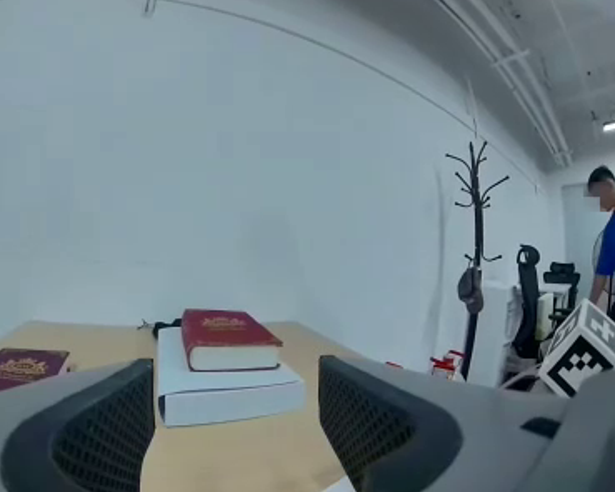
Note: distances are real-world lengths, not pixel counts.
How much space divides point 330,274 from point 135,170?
0.87 m

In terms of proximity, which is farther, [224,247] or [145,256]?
[224,247]

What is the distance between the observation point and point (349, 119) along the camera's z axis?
1.19m

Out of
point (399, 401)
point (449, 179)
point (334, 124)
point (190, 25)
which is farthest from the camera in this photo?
point (449, 179)

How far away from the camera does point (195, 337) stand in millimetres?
405

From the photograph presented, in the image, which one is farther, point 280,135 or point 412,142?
point 412,142

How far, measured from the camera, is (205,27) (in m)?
0.79

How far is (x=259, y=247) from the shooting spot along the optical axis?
0.92 metres

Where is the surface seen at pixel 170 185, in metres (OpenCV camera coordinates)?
(-0.449, -0.204, 0.741)

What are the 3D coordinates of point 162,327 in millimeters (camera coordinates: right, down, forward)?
(-437, 263, 674)

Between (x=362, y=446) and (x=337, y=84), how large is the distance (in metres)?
1.41

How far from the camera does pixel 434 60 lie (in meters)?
1.80

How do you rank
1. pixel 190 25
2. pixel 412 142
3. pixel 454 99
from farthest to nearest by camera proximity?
pixel 454 99
pixel 412 142
pixel 190 25

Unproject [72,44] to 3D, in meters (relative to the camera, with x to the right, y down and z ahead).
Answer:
(-0.807, -0.768, 0.501)

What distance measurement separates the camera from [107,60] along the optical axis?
58.8 cm

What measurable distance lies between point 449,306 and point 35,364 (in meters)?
2.06

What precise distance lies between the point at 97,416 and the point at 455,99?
8.664 ft

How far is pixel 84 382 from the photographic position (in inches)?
1.95

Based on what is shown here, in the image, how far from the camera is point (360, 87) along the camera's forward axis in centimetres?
126.0

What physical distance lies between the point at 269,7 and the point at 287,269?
1282 mm

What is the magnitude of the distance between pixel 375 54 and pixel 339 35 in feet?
0.94

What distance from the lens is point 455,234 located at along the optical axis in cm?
174.8

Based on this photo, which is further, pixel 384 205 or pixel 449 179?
pixel 449 179
